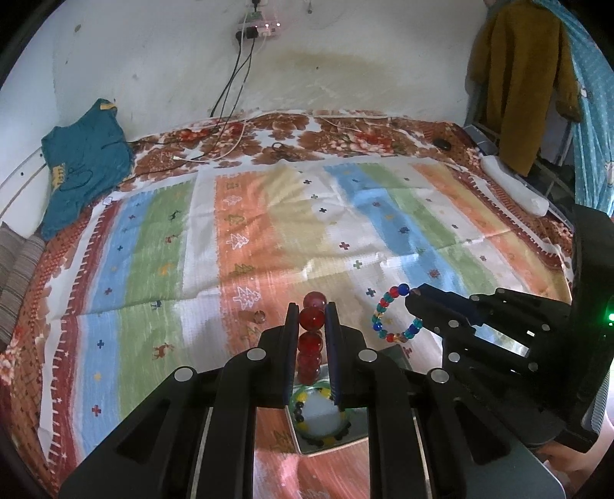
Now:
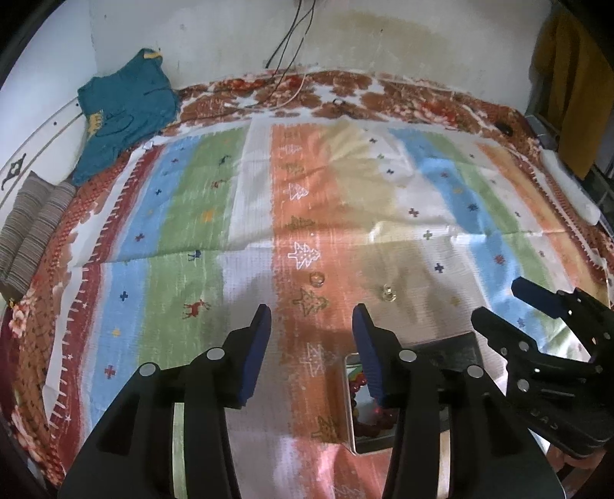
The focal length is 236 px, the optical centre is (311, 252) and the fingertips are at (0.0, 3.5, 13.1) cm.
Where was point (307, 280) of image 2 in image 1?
[251, 318]
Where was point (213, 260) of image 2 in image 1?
[172, 308]
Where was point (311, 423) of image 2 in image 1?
[268, 437]
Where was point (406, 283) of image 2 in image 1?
[340, 310]
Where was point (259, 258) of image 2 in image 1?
[210, 303]
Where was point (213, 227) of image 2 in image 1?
[170, 279]
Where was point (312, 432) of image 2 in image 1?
[270, 444]
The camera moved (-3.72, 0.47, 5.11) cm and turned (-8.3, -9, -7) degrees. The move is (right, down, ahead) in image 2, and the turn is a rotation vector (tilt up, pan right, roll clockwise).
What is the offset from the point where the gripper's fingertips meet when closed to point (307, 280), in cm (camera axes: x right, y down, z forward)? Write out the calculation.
Match in image 1: (251, 318)
Lens distortion: too large to triangulate
Estimated depth ≈ 29.3 cm
Right of the camera = (x - centre x) × depth / focal length = (307 - 311) × 29.3 / 236 = -0.5 cm
Down from the camera = (y - centre y) × depth / focal length = (280 - 252) × 29.3 / 236 = 3.5 cm
Offset = (right, down, depth) - fingertips = (-0.5, 3.5, 29.3) - (0.0, 3.5, 13.1) = (-0.5, 0.0, 16.2) cm
Between the fingers? no
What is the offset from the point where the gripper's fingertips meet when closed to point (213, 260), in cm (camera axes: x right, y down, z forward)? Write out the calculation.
Match in image 1: (172, 308)
Lens distortion: too large to triangulate
Estimated depth ≈ 28.7 cm
Right of the camera ≈ -12.6 cm
Down from the camera ≈ 0.9 cm
Offset = (right, down, depth) - fingertips = (-12.6, 0.9, 28.7) - (0.0, 3.5, 13.1) = (-12.6, -2.6, 15.6) cm
Between the fingers? no
